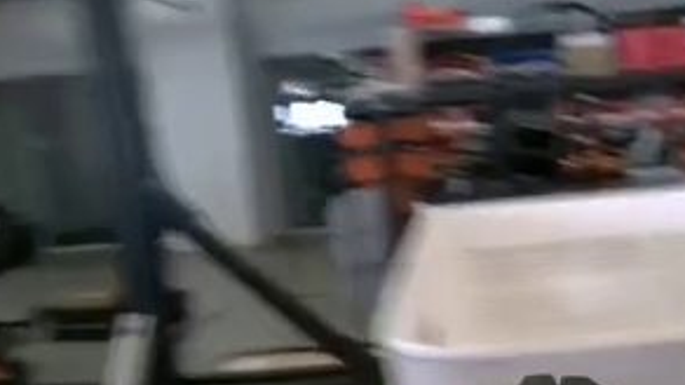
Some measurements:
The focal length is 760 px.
Estimate the distance between the camera and the point at 324,99. Answer in meters. Return JSON.
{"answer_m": 4.66}
Work out how far the point at 156,285 is from the camera's viewpoint. Answer in meters. Return JSON.
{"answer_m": 0.78}
The point at 228,106 — depth? Answer in meters. Return JSON.
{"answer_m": 4.85}
